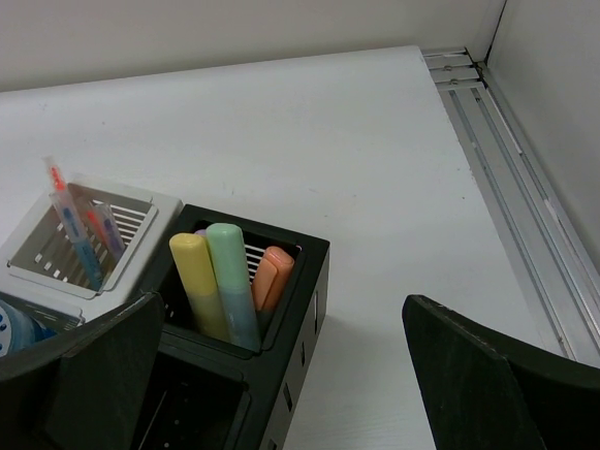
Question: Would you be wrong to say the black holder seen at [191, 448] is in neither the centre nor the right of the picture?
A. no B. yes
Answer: A

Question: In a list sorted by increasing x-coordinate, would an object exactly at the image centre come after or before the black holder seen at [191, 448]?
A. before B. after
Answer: B

